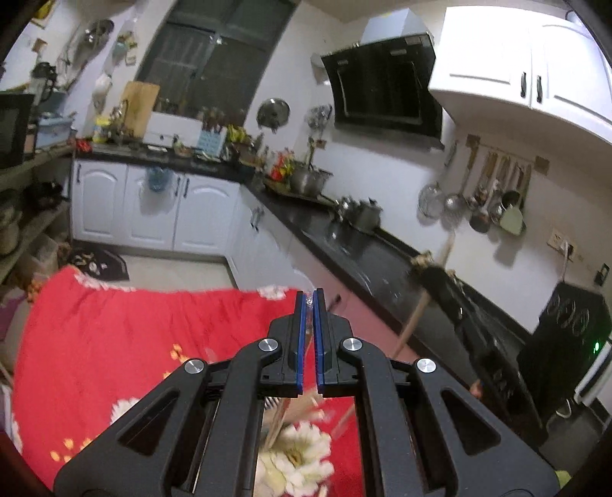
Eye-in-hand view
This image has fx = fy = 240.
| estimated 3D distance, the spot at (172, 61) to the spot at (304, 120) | 4.7 feet. |
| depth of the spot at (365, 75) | 3.6 feet. |
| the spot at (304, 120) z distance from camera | 6.6 feet. |
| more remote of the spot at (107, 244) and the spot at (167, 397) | The spot at (107, 244). |
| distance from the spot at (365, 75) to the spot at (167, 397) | 4.9 feet. |
